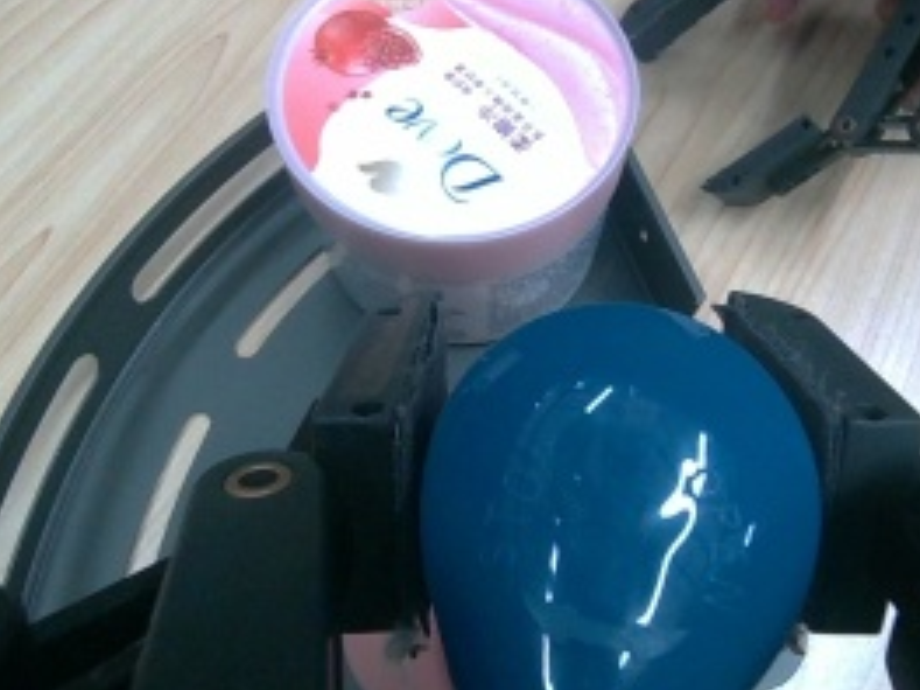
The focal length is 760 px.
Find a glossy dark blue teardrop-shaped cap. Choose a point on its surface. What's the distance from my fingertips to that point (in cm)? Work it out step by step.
Where the fingertips would meet: pixel (579, 380), depth ~ 11.4 cm
Glossy dark blue teardrop-shaped cap: pixel (620, 485), depth ~ 7.2 cm
Ahead = object depth - fingertip depth = 7.2 - 11.4 = -4.2 cm
Right of the fingertips ~ 0.1 cm
Down from the fingertips ~ 0.7 cm
Total distance = sqrt(ahead**2 + right**2 + down**2) = sqrt((-4.2)**2 + 0.1**2 + 0.7**2) = 4.3 cm
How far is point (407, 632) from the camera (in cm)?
8.7
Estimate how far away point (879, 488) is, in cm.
7.8
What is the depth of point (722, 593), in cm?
7.0
